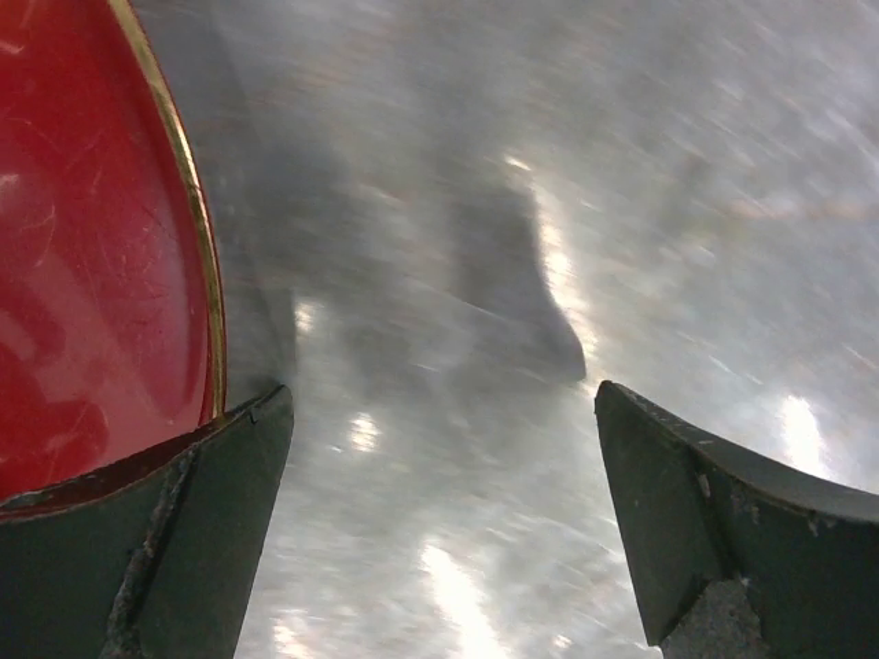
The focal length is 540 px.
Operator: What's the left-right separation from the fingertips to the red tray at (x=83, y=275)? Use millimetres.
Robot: 86mm left
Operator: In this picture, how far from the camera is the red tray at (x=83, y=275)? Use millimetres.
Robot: 128mm
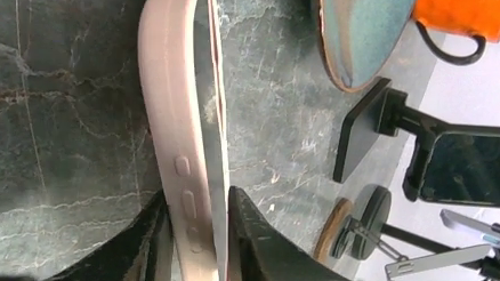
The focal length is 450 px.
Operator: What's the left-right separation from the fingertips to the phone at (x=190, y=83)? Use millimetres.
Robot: 2mm left
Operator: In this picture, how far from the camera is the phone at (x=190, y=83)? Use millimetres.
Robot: 107mm
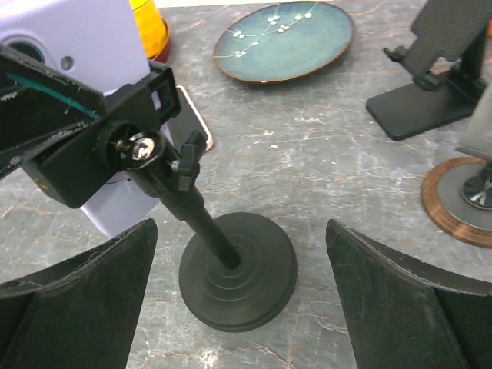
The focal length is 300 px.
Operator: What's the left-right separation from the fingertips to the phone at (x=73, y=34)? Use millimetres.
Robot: 73mm left
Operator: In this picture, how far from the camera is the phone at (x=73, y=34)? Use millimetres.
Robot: 130mm
